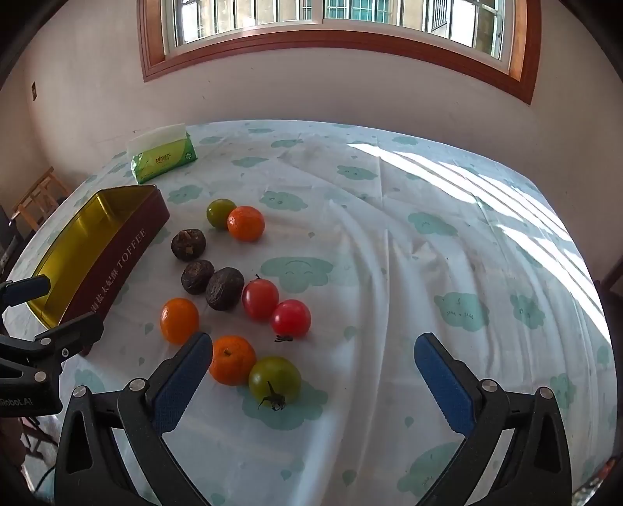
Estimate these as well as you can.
**Of the two, the point at (401,146) and the point at (132,247), which is closest to the camera?**
point at (132,247)

**Need the closer of the point at (217,418) and the point at (285,234) to the camera.**
point at (217,418)

**Estimate the camera's range to the point at (431,316). Use centimeters. Digits only.**
19.9

**Report the point-to-point distance between the point at (401,146) and the point at (431,316). Use centimeters. Digits only.**
40.6

**Tell me the distance between the camera and the point at (251,349). Use centimeters. Digits only.**
16.3

**How far from the camera would you say the point at (429,269) is, in centimeters? Digits only.**
23.3

**how far the point at (217,418) from the point at (132,247)
Use centimeters. Digits only.**
21.5

